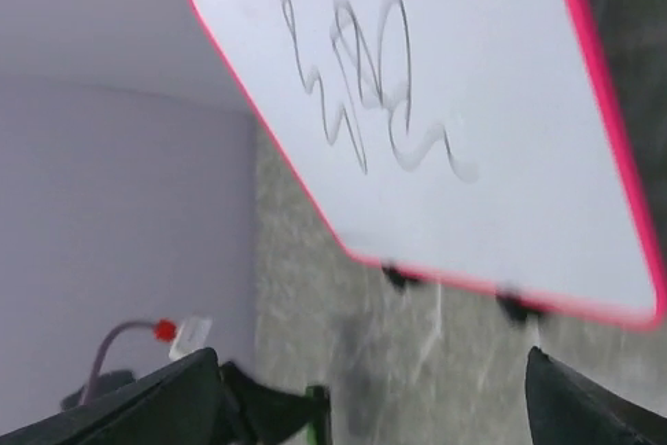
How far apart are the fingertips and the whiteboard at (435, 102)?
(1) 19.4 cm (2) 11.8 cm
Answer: 1
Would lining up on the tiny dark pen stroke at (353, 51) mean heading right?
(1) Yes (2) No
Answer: 2
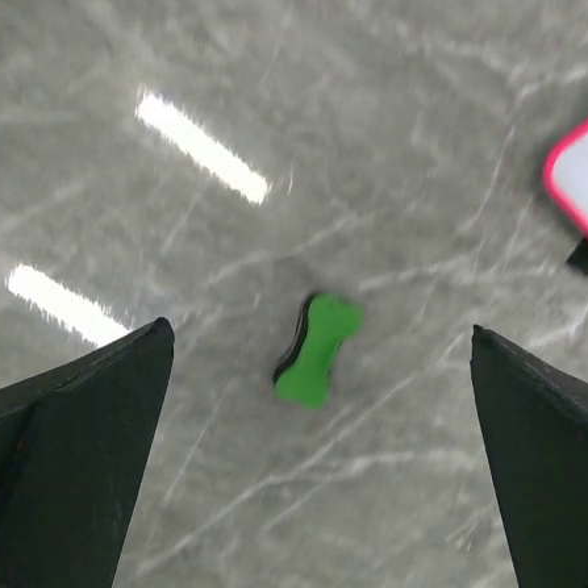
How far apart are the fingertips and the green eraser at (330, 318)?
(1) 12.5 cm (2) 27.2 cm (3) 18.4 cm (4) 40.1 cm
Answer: 3
